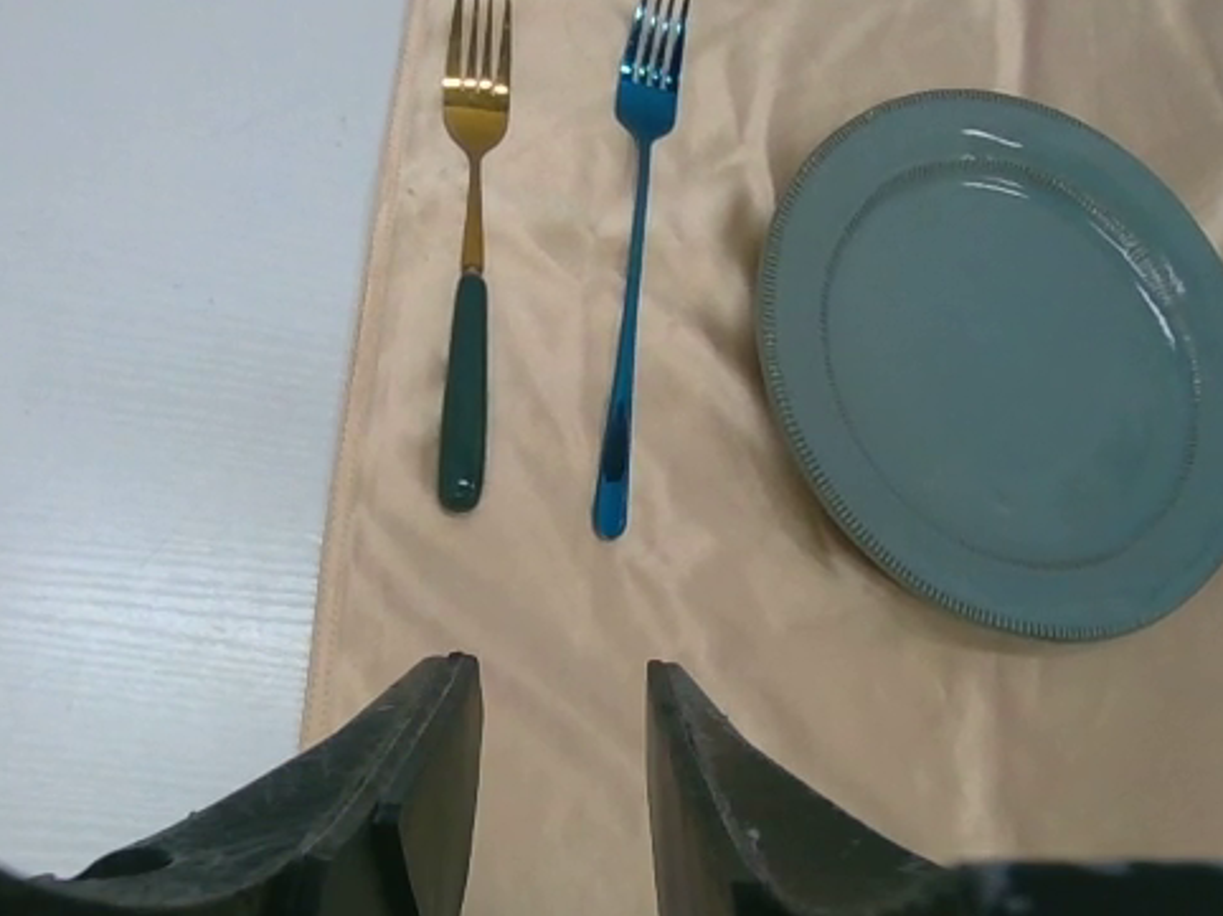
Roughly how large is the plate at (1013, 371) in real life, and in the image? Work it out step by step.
Actual size ≈ 22.0 cm
Edges: (851, 125), (1173, 608)
Size in pixels = √((1173 − 851)² + (608 − 125)²) = 580 px
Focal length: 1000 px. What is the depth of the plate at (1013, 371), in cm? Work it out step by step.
Depth = focal length × actual size ÷ size in pixels = 1000 × 22.0 ÷ 580 = 37.9 cm
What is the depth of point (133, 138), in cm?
32.6
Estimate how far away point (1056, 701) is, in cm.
36.5
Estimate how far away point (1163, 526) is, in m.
0.38
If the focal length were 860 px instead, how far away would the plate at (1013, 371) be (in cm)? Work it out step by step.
Depth = focal length × actual size ÷ size in pixels = 860 × 22.0 ÷ 580 = 32.6 cm
